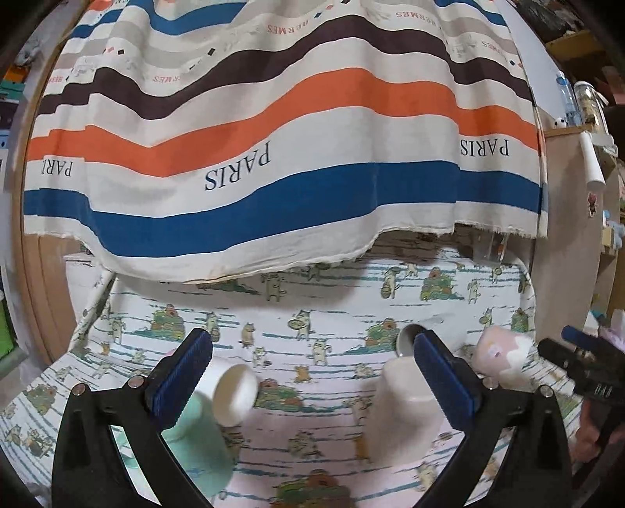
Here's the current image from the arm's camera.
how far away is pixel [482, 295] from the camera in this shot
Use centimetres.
40.9 cm
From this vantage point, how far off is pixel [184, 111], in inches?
11.8 in
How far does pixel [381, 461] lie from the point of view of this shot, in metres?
0.170 m
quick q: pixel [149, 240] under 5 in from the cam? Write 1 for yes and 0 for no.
0
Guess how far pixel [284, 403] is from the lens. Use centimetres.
26.4 cm
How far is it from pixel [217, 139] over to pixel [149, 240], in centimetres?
18.7 cm
